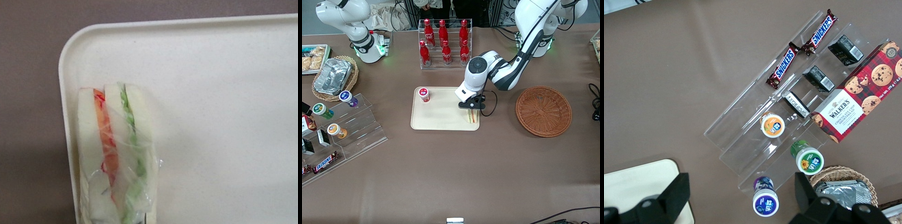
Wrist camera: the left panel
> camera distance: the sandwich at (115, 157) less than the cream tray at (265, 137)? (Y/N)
Y
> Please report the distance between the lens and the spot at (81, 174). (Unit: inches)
roughly 5.8 in
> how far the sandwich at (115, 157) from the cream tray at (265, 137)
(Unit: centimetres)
roughly 13.7 cm
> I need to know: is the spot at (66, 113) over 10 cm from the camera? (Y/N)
Y
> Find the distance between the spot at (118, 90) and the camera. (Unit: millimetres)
roughly 202 mm
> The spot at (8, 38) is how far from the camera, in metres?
roughly 0.215 m
